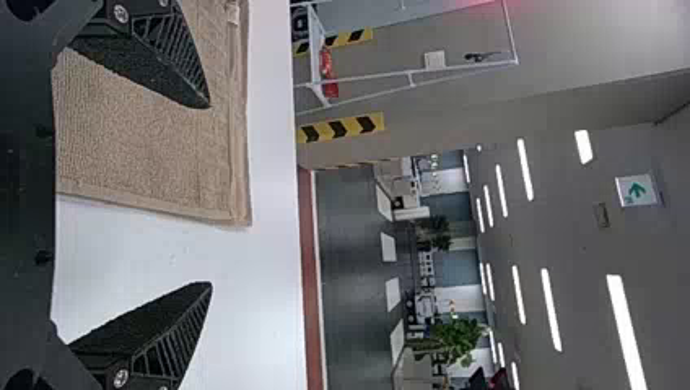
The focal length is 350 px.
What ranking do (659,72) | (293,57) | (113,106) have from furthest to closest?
(293,57) > (659,72) > (113,106)

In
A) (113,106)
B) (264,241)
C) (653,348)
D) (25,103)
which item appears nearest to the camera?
(25,103)

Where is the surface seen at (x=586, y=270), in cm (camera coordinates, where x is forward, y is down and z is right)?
(414.8, 91.5, 279.9)

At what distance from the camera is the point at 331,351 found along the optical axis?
10.574ft

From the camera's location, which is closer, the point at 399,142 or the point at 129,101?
the point at 129,101

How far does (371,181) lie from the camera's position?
656.6cm

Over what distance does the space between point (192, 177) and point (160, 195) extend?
0.048 metres

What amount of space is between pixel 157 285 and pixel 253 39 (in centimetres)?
40.0

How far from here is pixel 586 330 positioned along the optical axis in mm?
4327

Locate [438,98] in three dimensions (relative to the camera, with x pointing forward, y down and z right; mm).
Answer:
(2170, -587, 543)

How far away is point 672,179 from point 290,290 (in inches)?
119.98

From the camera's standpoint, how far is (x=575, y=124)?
8.193 feet

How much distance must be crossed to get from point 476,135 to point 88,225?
2.612 meters

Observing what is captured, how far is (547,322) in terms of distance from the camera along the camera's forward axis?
19.447 feet

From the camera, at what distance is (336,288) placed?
11.880ft

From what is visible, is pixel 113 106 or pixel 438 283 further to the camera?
pixel 438 283

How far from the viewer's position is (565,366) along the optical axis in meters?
5.246

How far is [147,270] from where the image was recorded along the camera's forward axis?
29.5cm

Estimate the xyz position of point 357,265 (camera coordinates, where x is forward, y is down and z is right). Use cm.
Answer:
(462.9, 94.6, 9.0)

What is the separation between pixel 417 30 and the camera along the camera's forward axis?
2296mm

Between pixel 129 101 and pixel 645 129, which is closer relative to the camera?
pixel 129 101

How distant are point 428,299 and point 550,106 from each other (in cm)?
782.5

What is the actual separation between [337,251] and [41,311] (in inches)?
148.79
